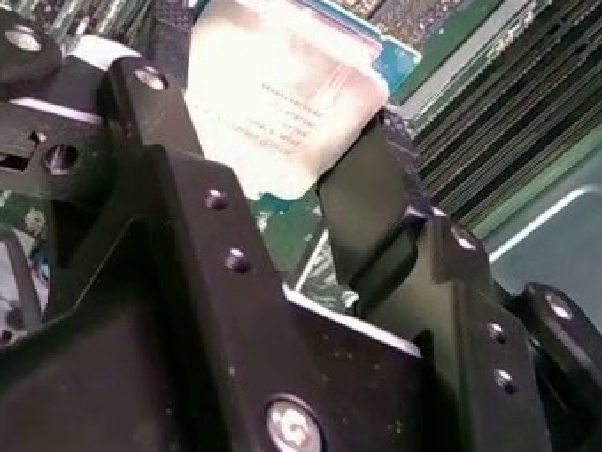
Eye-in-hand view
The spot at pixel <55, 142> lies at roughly 3.9 inches from the camera.
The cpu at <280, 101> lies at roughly 5.7 inches from the camera.
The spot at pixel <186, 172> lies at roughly 3.4 inches from the camera.
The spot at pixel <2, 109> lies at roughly 3.6 inches from the camera.
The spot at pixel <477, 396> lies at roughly 3.3 inches from the camera.
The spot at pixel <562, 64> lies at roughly 7.8 inches from the camera.
